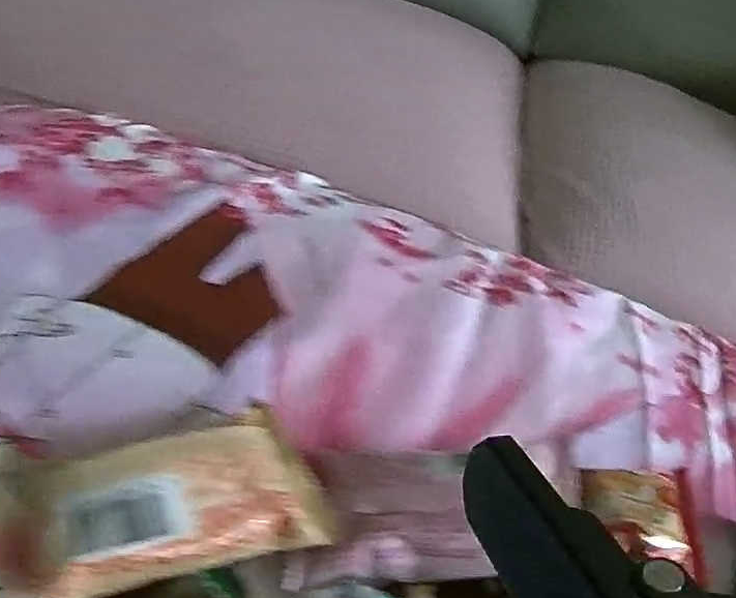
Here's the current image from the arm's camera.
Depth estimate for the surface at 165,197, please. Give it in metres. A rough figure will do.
0.35
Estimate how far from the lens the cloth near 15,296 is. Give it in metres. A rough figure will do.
0.26
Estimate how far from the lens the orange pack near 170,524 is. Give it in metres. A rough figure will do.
0.19
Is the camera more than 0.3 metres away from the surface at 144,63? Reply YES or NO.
YES
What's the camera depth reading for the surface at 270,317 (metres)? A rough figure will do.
0.30
